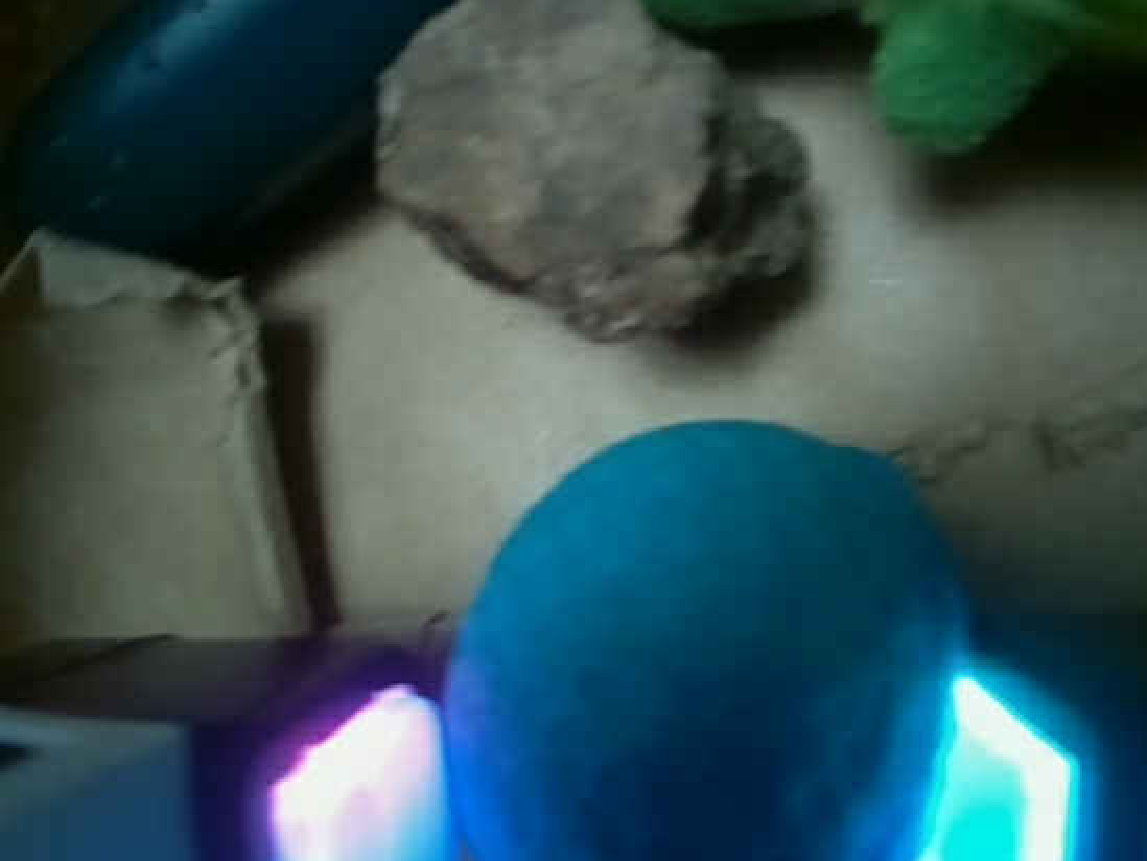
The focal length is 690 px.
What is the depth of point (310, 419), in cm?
8.0
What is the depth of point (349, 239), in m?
0.079
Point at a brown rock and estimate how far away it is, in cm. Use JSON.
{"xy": [583, 138], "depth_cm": 4.7}
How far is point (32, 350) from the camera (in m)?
0.081
